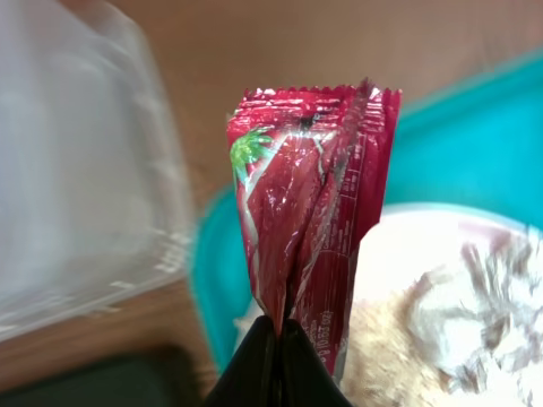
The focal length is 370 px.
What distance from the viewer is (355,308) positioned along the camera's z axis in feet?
0.643

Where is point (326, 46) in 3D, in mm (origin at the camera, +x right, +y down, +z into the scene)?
(33, -94, 220)

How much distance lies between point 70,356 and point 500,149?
298mm

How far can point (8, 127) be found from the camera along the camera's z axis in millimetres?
284

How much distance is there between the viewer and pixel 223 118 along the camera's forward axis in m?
0.236

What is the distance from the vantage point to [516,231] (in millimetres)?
163

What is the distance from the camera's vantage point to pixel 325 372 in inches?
2.56

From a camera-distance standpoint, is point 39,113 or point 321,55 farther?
point 39,113

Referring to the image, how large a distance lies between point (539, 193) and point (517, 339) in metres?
0.072

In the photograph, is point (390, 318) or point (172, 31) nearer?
point (390, 318)

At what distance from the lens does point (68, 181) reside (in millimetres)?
263

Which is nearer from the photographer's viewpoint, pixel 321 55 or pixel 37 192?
pixel 321 55

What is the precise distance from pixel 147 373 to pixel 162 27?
0.232 metres

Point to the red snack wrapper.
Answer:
(310, 204)

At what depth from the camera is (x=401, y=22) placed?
0.208 m

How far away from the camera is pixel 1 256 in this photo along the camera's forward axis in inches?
10.92

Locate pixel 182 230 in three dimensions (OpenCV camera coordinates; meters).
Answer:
(-0.056, 0.017, 0.232)

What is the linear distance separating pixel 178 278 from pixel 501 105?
0.682 ft
